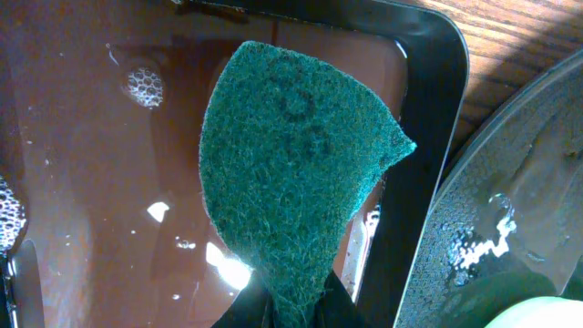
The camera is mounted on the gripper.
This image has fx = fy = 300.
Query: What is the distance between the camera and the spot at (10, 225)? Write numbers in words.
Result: twelve centimetres
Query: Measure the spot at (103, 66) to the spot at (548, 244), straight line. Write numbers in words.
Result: thirty-two centimetres
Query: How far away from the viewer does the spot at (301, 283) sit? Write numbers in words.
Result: six centimetres
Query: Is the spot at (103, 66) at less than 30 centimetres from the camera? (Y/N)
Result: Y
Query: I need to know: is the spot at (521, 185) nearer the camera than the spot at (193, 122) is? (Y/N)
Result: N
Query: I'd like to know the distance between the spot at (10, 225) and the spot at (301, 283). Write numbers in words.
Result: thirteen centimetres
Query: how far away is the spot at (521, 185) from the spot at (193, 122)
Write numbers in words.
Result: twenty-two centimetres
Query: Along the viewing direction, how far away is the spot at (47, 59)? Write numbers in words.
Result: eleven centimetres
